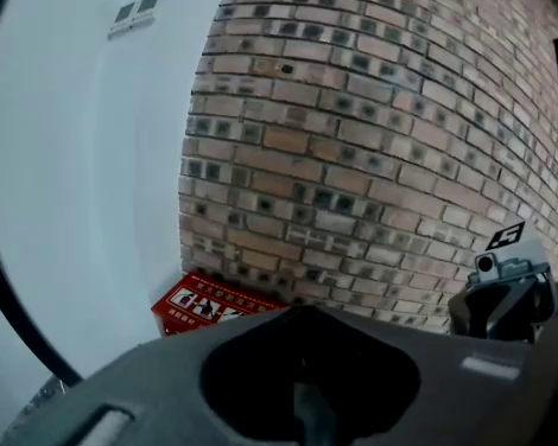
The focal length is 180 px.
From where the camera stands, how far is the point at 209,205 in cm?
53.3

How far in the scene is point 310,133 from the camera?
1.343 ft

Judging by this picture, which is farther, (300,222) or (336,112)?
(300,222)

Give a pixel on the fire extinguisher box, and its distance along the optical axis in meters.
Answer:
(210, 305), 0.496 meters

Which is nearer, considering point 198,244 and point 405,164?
point 405,164

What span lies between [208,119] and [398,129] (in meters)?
0.504

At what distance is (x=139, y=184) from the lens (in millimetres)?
427

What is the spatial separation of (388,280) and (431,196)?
291mm

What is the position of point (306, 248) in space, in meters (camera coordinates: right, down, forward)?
(0.080, 0.075, 0.513)

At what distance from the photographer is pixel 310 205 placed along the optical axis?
0.469 m

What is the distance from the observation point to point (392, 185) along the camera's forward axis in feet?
1.327

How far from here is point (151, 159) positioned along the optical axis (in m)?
0.433

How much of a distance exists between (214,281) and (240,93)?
1.875 feet

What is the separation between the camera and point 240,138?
44.8 centimetres

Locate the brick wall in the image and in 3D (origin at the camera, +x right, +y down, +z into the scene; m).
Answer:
(375,160), at (0.240, -0.158, 0.395)

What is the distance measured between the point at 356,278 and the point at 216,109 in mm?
640

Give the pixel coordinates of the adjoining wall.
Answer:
(80, 160)

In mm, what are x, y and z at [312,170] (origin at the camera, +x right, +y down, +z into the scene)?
(84, -135, 437)

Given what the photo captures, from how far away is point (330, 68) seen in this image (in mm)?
343

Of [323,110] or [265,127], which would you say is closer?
[323,110]
